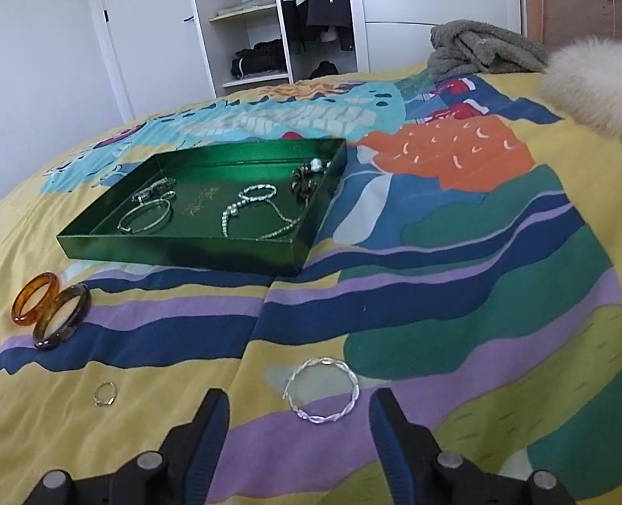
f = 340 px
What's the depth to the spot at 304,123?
I'd estimate 539 mm.
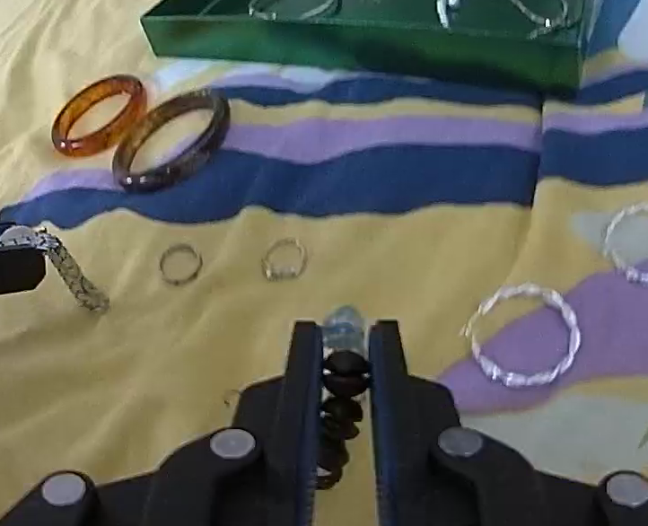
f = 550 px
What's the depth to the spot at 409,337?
I'd estimate 194 mm.
